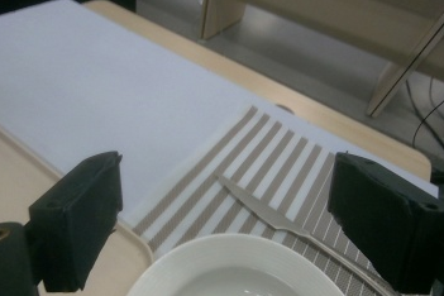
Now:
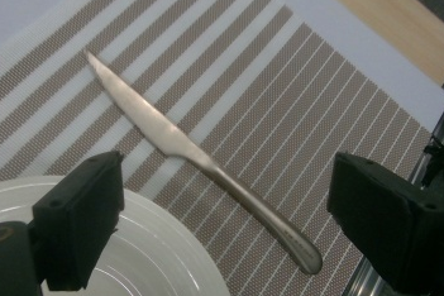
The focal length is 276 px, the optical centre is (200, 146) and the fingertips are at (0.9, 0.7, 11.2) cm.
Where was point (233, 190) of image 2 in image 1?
[321, 249]
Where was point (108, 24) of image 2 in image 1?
[224, 158]
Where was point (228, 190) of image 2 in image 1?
[319, 250]
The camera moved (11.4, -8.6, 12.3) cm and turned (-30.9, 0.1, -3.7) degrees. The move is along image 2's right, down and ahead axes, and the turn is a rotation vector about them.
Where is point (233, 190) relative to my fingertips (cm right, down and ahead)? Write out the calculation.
Match in image 1: (321, 249)
Lens distortion: small
Corrected for the turn = (321, 249) rotated by (30.9, -0.1, 3.7) degrees = (312, 102)
Parallax in y = 102 - 190 = -88 px
Pixels from centre = 102 - 146 = -44 px
Depth = (focal length × move down - pixels from centre × move ahead) / parallax = (276 × (-8.6) - (-44) × 12.3) / (-88) = (-2373.6 - (-541.2)) / (-88) = -1832.4 / (-88) = 20.8 cm
Right of the camera = (x - centre x) × depth / focal length = (233 - 200) × 20.8 / 276 = 2.5 cm
Down from the camera = (y - centre y) × depth / focal length = (190 - 146) × 20.8 / 276 = 3.3 cm
Offset = (right, down, depth) - fingertips = (2.5, 3.3, 20.8) - (0.9, 0.7, 11.2) = (1.6, 2.6, 9.6) cm
Between the fingers? no
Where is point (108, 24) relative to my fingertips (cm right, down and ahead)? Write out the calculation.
Match in image 1: (224, 158)
Lens distortion: small
Corrected for the turn = (224, 158) rotated by (30.9, -0.1, 3.7) degrees = (231, -1)
Parallax in x = 231 - 108 = 123 px
Pixels from centre = 231 - 200 = 31 px
Depth = (focal length × move right - pixels from centre × move ahead) / parallax = (276 × 11.4 - 31 × 12.3) / 123 = (3146.4 - 381.3) / 123 = 2765.1 / 123 = 22.5 cm
Right of the camera = (x - centre x) × depth / focal length = (108 - 200) × 22.5 / 276 = -7.5 cm
Down from the camera = (y - centre y) × depth / focal length = (24 - 146) × 22.5 / 276 = -9.9 cm
Offset = (right, down, depth) - fingertips = (-7.5, -9.9, 22.5) - (0.9, 0.7, 11.2) = (-8.4, -10.6, 11.3) cm
Between the fingers? no
